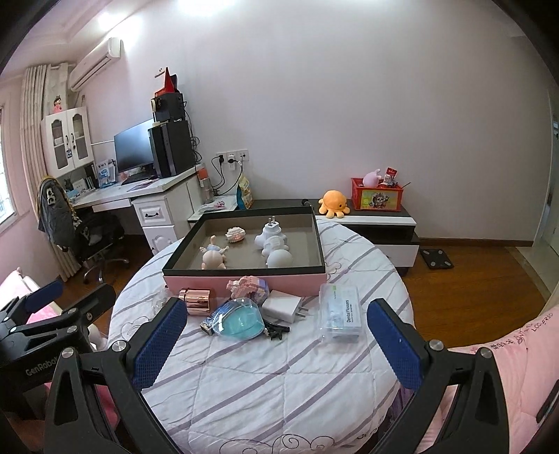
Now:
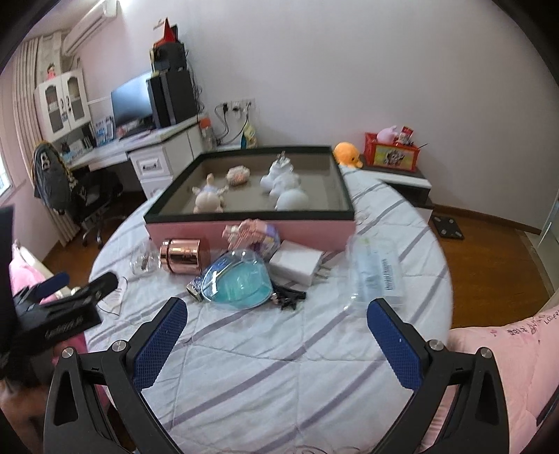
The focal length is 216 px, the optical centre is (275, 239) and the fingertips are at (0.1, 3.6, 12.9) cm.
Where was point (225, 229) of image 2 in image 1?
[228, 283]
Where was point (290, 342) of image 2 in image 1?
[277, 361]
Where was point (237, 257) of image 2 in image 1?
[237, 303]
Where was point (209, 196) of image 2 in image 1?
[213, 254]
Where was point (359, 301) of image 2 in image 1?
[329, 331]
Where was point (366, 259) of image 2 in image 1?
[334, 301]
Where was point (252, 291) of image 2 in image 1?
[249, 326]
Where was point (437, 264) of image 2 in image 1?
[399, 299]
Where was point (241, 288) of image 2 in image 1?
[241, 325]
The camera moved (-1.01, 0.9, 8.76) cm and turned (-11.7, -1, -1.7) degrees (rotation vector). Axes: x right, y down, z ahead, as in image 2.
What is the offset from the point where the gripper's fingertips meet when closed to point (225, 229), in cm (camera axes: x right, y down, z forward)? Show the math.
Match in image 1: (228, 283)
Lens distortion: small
Without the rotation = (228, 283) rotated by (11.7, 1, 1.7) degrees = (232, 237)
Parallax in y = 237 - 229 = 8 px, too small to triangulate
Estimated depth: about 23.3 cm
Right of the camera = (x - centre x) * depth / focal length = (225 - 275) * 23.3 / 216 = -5.4 cm
Down from the camera = (y - centre y) * depth / focal length = (229 - 239) * 23.3 / 216 = -1.1 cm
Offset = (right, down, depth) - fingertips = (-5.4, -1.1, 23.3) - (0.1, 3.6, 12.9) = (-5.5, -4.7, 10.4) cm
Between the fingers? no
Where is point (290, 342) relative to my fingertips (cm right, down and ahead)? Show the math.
Match in image 1: (277, 361)
Lens distortion: too large to triangulate
Estimated depth: about 18.3 cm
Right of the camera: about 1.4 cm
Down from the camera: about 9.5 cm
Offset = (right, down, depth) - fingertips = (1.4, 9.5, 18.3) - (0.1, 3.6, 12.9) = (1.3, 5.9, 5.4) cm
Between the fingers? no
